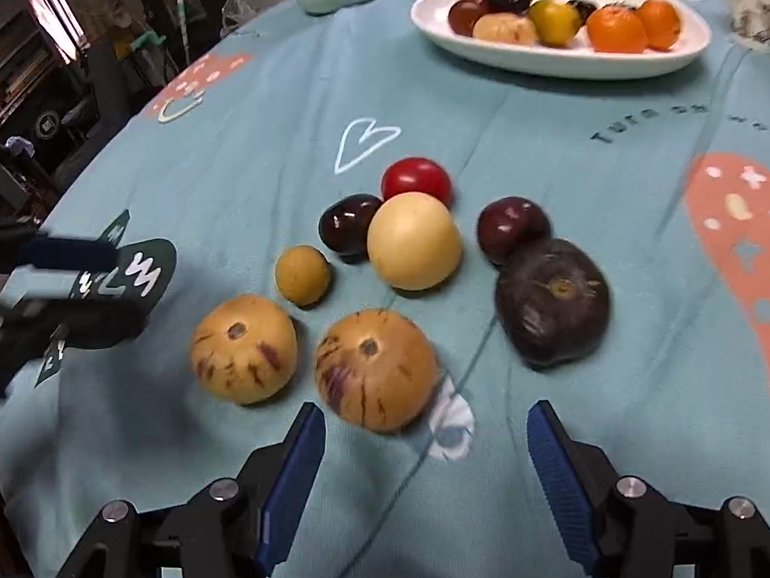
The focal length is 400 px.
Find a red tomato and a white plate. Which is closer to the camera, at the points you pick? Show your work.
Red tomato: at (410, 174), depth ≈ 17.3 cm
White plate: at (573, 61), depth ≈ 19.6 cm
Comparison: 17.3 < 19.6
Closer to the camera: red tomato
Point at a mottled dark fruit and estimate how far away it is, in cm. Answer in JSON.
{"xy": [552, 295], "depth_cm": 13.5}
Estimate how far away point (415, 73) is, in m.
0.261
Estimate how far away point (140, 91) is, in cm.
200.2
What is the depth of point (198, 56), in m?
1.232
